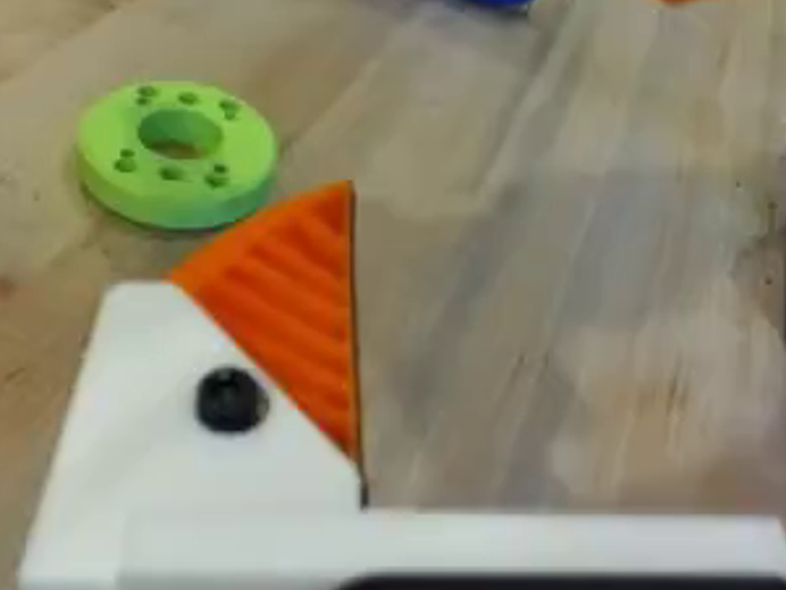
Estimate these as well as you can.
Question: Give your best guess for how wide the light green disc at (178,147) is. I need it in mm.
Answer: Roughly 84 mm

